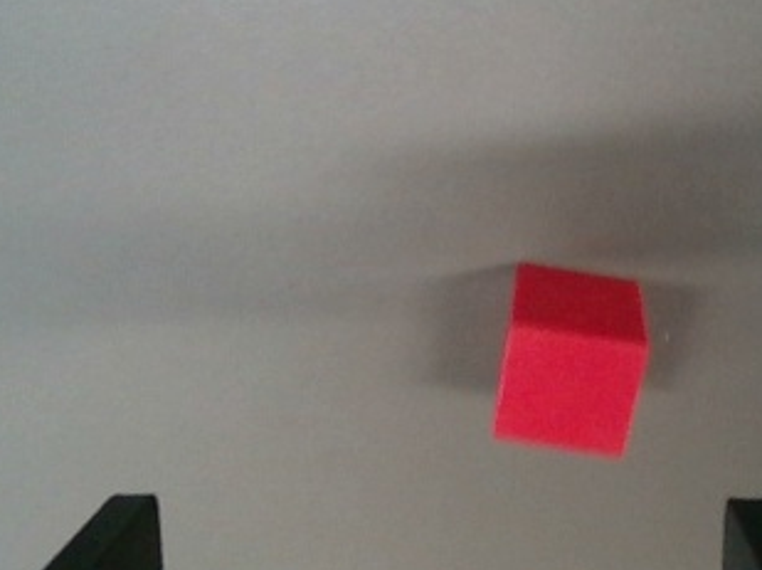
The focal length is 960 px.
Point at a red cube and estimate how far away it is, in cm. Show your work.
Location: (575, 361)
Endpoints: (562, 446), (588, 275)
Apparent size = sqrt((588 - 562)^2 + (446 - 275)^2) = 173 px
Actual size ≈ 4.4 cm
Distance from the camera = focal length * actual size / apparent size = 960 * 4.4 / 173 = 24.4 cm
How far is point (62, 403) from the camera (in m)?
0.284
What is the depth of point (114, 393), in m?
0.282
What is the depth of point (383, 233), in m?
0.264
